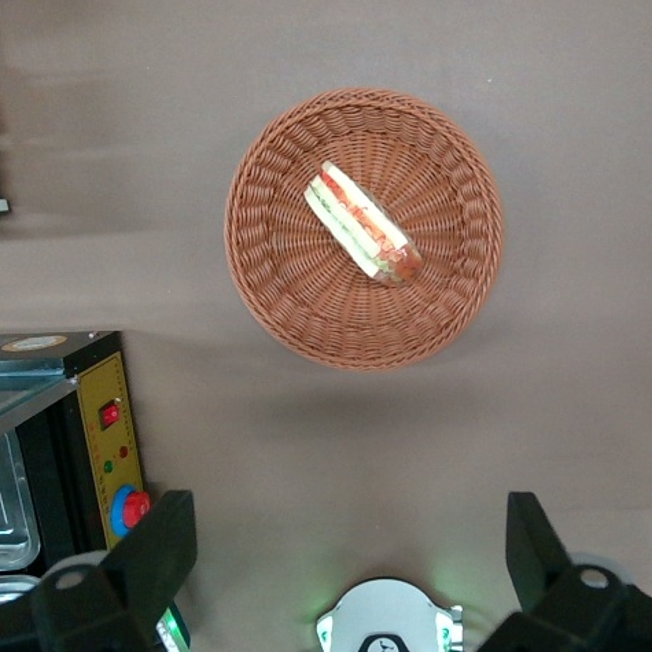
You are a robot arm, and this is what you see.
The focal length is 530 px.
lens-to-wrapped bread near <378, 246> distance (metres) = 0.493
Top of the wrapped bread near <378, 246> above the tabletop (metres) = 0.127
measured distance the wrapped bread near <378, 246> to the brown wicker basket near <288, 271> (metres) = 0.157
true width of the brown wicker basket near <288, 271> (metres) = 0.288
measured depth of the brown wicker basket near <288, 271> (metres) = 0.609
